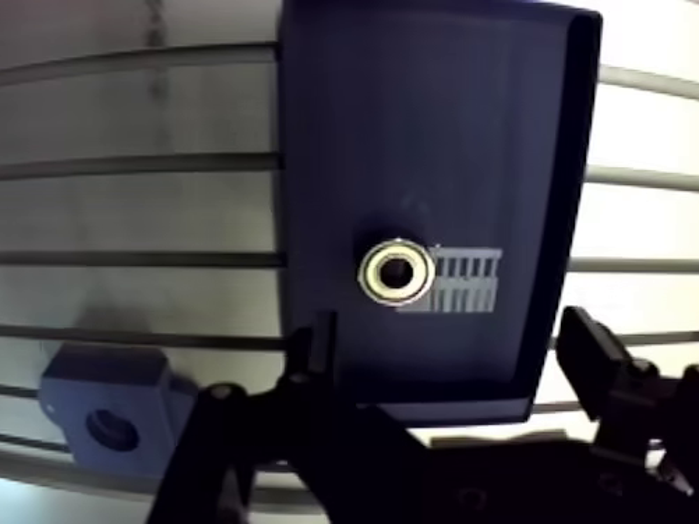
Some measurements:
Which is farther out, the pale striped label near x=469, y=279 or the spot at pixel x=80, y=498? spot at pixel x=80, y=498
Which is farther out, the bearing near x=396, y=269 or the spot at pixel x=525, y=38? bearing near x=396, y=269
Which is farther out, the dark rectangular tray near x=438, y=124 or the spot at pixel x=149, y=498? spot at pixel x=149, y=498
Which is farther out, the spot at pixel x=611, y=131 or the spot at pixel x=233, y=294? spot at pixel x=233, y=294
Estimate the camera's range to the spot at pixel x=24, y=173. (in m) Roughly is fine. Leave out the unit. 0.24
